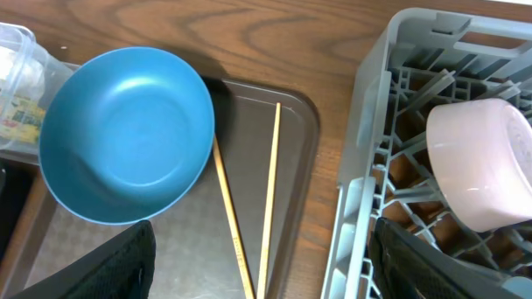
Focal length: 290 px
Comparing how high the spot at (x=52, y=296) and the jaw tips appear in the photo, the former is lower.
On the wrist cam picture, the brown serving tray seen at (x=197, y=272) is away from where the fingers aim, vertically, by 7.6 in down.
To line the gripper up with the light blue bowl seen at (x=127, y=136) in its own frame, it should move 6.6 in to the left and 2.9 in down.
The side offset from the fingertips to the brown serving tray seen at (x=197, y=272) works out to 2.7 in to the left.
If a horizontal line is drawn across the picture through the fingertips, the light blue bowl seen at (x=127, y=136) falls above it.
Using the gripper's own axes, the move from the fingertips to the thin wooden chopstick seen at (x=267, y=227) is 0.4 in to the right, 5.9 in down and 6.9 in forward.
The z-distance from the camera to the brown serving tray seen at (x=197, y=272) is 12.4 in.
